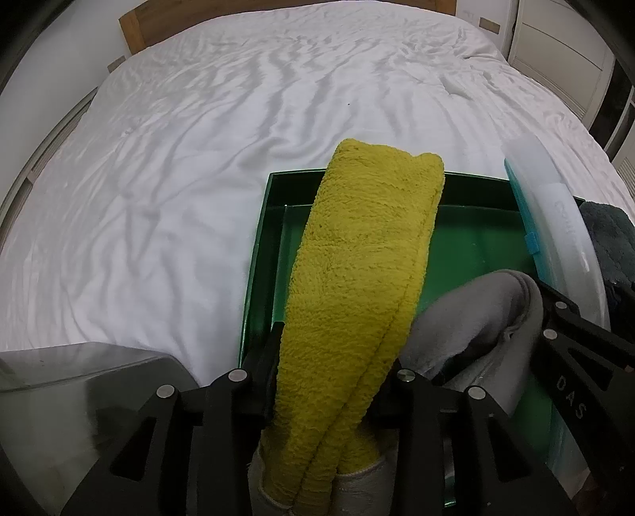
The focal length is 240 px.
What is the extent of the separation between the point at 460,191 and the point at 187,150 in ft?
0.794

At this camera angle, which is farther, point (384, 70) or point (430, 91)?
point (384, 70)

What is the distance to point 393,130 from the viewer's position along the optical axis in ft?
0.615

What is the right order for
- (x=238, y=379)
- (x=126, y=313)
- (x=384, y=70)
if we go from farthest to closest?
(x=384, y=70), (x=126, y=313), (x=238, y=379)

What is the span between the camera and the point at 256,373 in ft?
0.264

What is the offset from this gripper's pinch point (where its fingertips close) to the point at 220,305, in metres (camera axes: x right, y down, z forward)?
(-0.058, -0.013, 0.004)

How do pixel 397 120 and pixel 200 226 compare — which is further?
pixel 397 120

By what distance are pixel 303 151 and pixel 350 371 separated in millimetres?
168

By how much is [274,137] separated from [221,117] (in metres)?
0.091

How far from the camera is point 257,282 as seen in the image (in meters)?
0.129

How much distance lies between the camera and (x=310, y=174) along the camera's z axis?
0.147 metres

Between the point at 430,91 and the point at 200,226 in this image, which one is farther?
the point at 430,91

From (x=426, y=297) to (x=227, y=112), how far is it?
0.271 metres

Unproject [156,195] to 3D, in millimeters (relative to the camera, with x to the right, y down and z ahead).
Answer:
(-142, -65, 172)

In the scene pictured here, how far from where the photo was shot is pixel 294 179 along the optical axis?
0.150 metres

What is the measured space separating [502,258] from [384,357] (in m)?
0.132

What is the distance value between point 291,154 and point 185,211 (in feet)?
0.305

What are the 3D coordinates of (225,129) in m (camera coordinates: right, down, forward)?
(-0.094, -0.140, 0.204)

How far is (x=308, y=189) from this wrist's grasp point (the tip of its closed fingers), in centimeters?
9.1

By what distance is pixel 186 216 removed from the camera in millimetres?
159

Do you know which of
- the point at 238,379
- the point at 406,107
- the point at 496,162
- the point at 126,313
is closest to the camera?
the point at 238,379

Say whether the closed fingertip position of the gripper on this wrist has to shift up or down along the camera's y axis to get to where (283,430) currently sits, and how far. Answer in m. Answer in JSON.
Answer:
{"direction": "down", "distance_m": 0.021}

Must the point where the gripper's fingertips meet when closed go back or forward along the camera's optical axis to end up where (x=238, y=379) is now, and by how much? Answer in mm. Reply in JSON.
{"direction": "back", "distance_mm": 57}

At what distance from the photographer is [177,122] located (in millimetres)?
233

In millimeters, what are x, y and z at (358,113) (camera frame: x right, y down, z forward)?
(39, -153, 202)

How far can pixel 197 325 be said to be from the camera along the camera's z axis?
0.130 metres

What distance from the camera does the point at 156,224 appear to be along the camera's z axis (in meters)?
0.158
